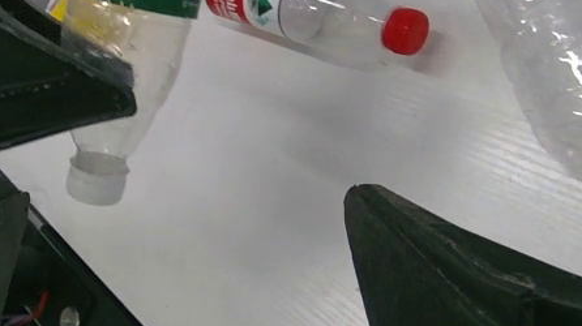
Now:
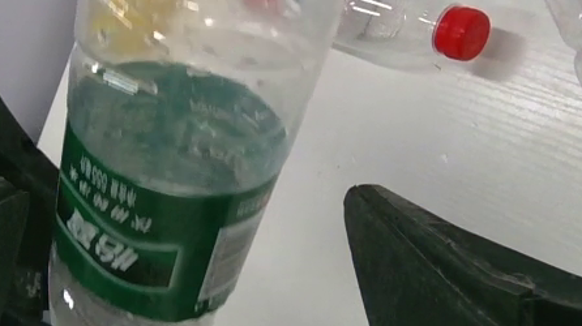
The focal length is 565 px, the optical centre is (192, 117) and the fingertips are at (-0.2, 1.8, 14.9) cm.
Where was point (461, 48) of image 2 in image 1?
[405, 43]
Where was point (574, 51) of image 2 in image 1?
[499, 45]
